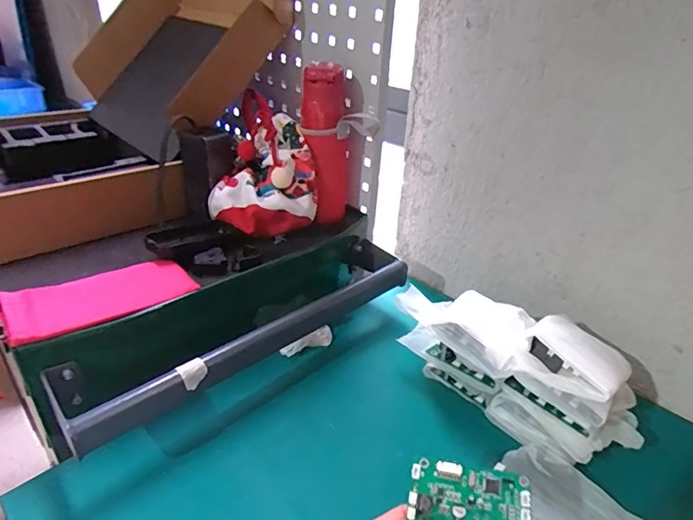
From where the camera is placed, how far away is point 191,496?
1.476 feet

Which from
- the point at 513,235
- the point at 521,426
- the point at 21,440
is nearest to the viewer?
the point at 521,426

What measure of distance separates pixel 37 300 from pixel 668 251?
672mm

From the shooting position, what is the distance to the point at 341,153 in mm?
677

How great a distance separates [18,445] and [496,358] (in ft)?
4.626

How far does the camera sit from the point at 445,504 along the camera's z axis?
1.227 ft

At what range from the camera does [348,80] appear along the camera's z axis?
641 millimetres

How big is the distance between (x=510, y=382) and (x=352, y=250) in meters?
0.305

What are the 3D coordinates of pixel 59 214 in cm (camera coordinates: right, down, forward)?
(-38.2, -6.1, 62.2)

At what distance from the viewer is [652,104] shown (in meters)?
0.476

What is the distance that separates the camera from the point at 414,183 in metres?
0.736

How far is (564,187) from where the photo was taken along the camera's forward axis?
57.7 cm

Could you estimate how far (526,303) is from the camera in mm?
659

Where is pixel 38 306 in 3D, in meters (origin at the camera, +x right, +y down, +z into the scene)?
(-0.304, 0.046, 0.461)

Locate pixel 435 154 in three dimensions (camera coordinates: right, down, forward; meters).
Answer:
(0.132, -0.155, 0.689)

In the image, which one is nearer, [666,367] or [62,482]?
[62,482]

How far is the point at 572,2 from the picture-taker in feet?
1.619

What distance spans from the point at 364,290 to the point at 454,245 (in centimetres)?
18.9

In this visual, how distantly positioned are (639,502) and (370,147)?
1.735 feet

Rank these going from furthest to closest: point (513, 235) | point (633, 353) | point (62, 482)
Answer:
point (513, 235)
point (633, 353)
point (62, 482)

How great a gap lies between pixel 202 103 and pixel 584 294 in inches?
22.92

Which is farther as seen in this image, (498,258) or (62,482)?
(498,258)
